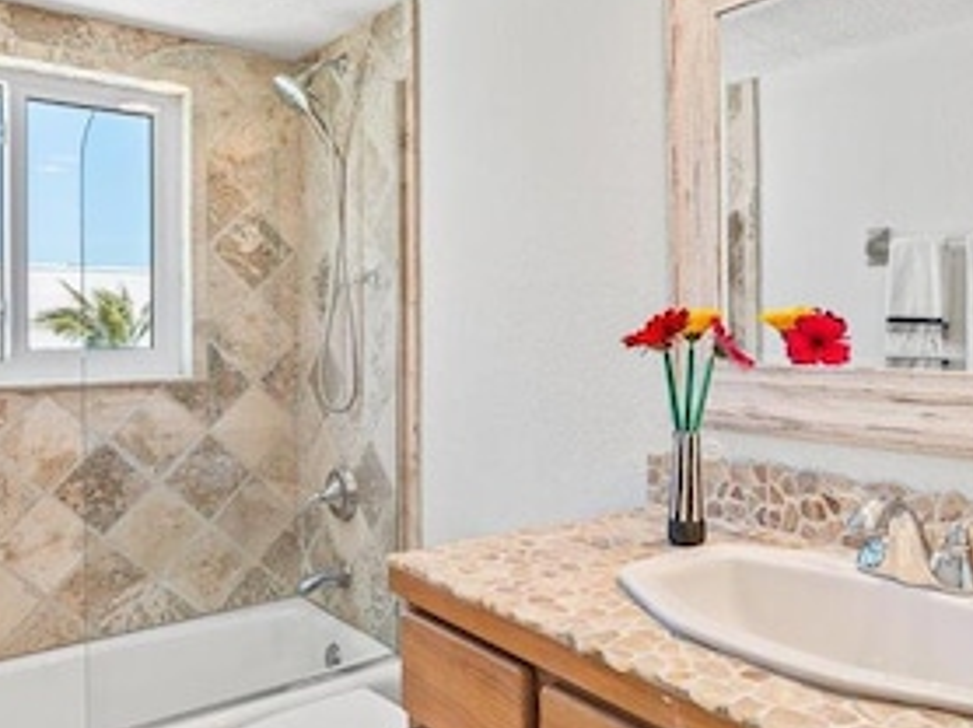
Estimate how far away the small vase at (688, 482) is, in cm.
137.6
